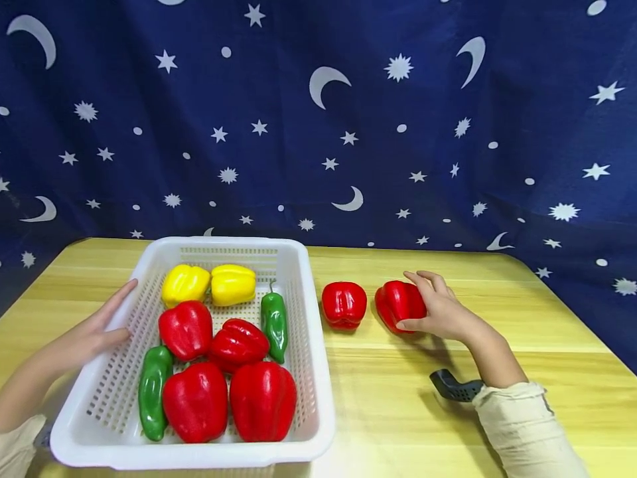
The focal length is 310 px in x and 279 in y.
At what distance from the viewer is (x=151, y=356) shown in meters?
0.39

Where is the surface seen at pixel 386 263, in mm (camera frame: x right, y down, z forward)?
(146, 60, 687)

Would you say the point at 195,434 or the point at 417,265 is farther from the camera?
the point at 417,265

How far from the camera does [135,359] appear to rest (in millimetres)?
375

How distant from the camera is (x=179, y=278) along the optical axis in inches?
18.40

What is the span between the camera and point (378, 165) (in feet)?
1.80

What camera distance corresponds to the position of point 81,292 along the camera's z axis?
1.635ft

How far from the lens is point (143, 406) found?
0.34m

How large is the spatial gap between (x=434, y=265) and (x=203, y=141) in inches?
21.34

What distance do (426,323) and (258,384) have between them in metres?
0.24

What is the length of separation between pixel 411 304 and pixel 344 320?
4.39 inches

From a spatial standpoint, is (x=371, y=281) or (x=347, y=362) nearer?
(x=347, y=362)

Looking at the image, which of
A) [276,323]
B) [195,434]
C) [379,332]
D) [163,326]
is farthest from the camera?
[379,332]

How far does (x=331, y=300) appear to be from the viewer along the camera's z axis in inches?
19.60

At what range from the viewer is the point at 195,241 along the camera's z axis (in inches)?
20.12

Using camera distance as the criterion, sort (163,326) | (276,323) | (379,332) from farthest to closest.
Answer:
(379,332)
(276,323)
(163,326)

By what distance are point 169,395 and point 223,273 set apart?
0.706ft

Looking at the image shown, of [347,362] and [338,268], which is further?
[338,268]

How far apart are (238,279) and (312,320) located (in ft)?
0.53

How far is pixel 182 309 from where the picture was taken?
415 millimetres

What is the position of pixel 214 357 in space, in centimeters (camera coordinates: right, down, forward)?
(-13.6, 17.2, 38.4)

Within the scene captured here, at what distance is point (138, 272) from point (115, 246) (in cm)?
26.7

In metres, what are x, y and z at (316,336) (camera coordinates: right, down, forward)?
(-0.003, 0.135, 0.384)
